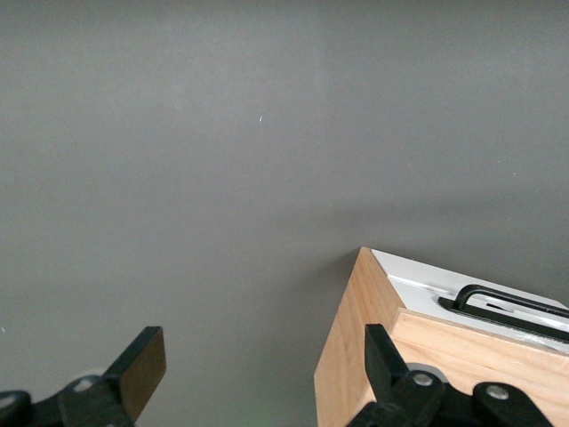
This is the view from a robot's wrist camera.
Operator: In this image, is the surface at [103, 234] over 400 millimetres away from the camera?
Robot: yep
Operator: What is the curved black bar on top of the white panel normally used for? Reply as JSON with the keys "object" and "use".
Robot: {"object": "handle", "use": "gripping to pull or lift"}
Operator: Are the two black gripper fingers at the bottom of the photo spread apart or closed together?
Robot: Spread apart
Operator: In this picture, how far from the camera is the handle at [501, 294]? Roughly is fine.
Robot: Approximately 400 millimetres.
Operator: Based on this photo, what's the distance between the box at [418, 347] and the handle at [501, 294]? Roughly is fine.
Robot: They're about 129 millimetres apart.
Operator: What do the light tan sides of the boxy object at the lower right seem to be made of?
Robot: Wood
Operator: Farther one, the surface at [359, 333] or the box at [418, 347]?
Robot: I'd go with the surface at [359, 333].
